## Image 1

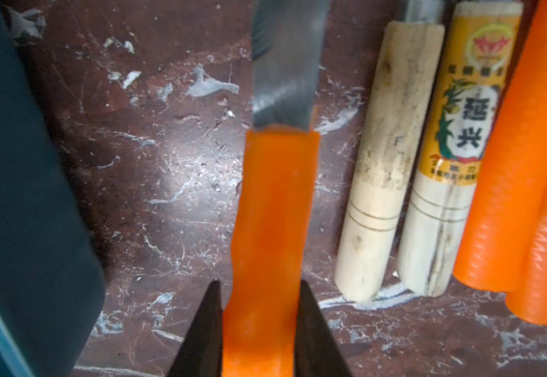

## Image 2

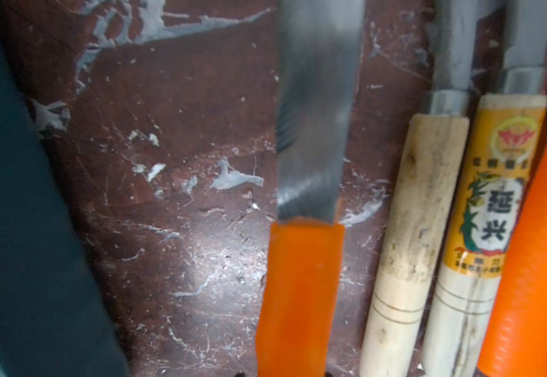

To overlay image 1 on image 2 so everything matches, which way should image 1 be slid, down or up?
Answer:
down
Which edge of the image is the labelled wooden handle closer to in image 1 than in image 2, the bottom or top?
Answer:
top
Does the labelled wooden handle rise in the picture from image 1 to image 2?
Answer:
no
